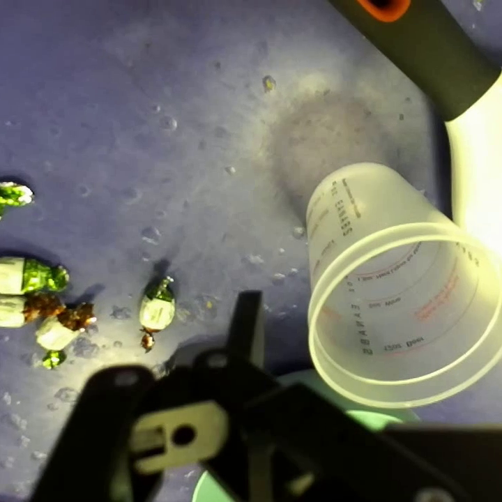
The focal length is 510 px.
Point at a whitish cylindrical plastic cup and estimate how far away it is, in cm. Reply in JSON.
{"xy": [414, 309], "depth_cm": 25.5}
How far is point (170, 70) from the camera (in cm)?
25.7
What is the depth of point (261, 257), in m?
0.32
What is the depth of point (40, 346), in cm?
33.3
